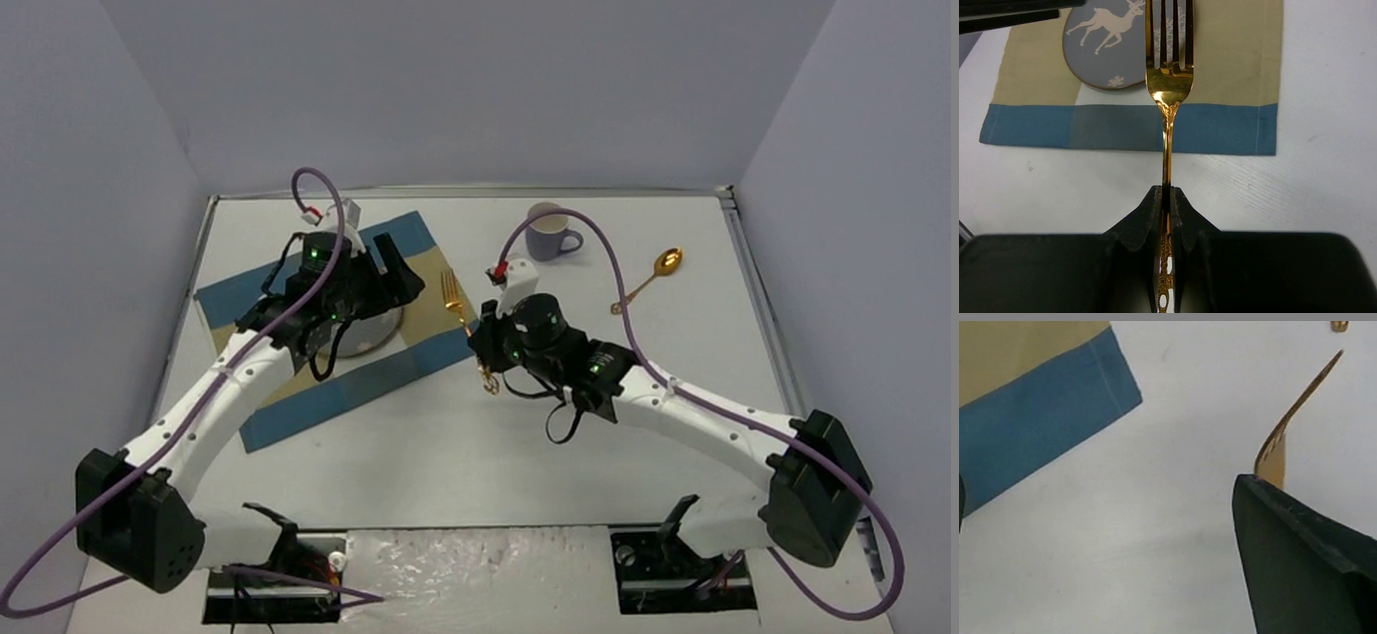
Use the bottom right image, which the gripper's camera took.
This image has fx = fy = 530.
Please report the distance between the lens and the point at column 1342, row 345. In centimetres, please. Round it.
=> 54 cm
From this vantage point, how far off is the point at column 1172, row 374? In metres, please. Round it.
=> 0.42 m
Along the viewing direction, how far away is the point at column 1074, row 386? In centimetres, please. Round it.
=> 36 cm
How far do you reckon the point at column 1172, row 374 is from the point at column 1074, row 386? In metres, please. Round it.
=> 0.09 m
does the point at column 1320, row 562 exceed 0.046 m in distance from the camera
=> yes
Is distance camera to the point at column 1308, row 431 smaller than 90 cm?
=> yes
